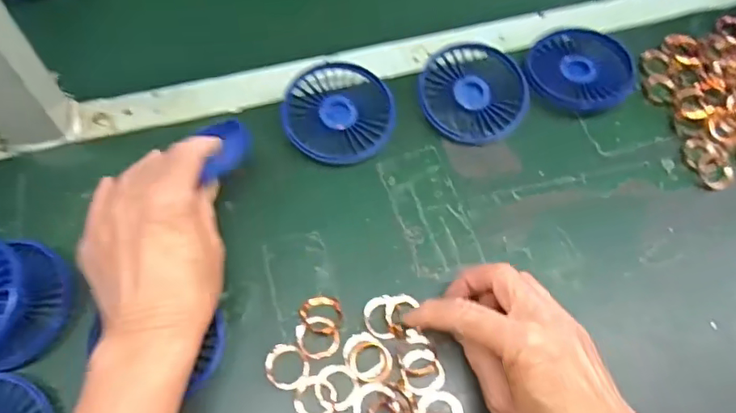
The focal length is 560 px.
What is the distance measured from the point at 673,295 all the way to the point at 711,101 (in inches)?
6.88

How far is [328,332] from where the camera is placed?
373 mm

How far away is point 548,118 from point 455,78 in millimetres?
82

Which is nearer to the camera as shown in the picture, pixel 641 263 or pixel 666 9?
pixel 641 263

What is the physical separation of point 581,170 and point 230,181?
274 mm

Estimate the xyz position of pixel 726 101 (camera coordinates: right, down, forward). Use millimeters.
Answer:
(294, -86, 461)

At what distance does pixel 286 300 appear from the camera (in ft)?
1.28

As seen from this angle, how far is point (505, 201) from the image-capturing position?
431 mm

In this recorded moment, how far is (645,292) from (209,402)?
31.1cm

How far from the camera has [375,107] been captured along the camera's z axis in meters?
0.45

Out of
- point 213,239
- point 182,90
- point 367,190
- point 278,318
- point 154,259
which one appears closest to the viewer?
point 154,259

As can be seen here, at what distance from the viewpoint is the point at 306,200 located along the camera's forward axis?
1.385ft

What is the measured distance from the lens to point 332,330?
0.37 m

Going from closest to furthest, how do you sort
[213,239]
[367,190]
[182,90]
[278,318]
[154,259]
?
[154,259] < [213,239] < [278,318] < [367,190] < [182,90]

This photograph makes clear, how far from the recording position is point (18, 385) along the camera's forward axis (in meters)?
0.35

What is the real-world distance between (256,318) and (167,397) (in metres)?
0.10

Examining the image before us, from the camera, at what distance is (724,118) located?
1.494ft

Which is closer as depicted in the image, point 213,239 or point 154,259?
point 154,259

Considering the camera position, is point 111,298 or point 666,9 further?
point 666,9

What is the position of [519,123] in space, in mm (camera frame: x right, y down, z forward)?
(122, -67, 451)

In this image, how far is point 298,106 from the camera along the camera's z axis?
44.2cm

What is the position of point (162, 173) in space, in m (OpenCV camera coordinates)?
(-0.123, -0.020, 0.331)

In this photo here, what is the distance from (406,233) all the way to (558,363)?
14.6 cm
